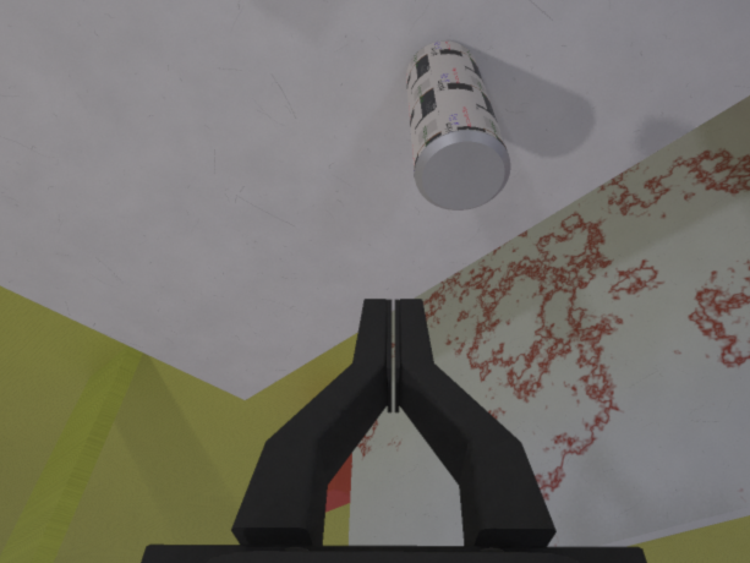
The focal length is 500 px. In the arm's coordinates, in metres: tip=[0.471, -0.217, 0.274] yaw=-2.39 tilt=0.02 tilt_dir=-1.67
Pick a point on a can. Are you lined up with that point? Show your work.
Can: pixel (454, 129)
Spot straight below the gripper: (386, 16)
Gap right in the image ≈ 0.034 m
Gap up in the image ≈ -0.017 m
Image right, in the arm's axes = (cos(yaw), sin(yaw)) = (cos(-2.39), sin(-2.39)) = (-0.731, -0.683)
Image up, in the arm's axes = (-sin(yaw), cos(yaw)) = (0.683, -0.731)
Move = gap right × image right + gap up × image up = 0.034 × (-0.731, -0.683) + (-0.017) × (0.683, -0.731) = (-0.036, -0.011) m
New position = tip + move = (0.471, -0.217) + (-0.036, -0.011) = (0.435, -0.228) m
Distance to move = √((-0.036)² + (-0.011)²) = 0.038 m
Lined up (within 0.02 m)? 0.038 ≥ 0.02, so no
